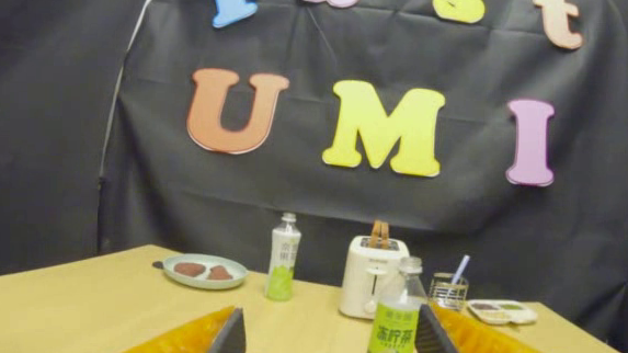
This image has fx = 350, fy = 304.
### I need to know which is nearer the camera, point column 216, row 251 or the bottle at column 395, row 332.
the bottle at column 395, row 332

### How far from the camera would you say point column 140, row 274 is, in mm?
approximately 721 millimeters

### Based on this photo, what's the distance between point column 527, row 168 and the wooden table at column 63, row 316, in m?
approximately 1.189 meters

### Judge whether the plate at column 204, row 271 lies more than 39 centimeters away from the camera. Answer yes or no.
yes

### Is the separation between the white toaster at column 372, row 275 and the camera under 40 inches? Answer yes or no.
yes

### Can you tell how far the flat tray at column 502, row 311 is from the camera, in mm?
approximately 669 millimeters

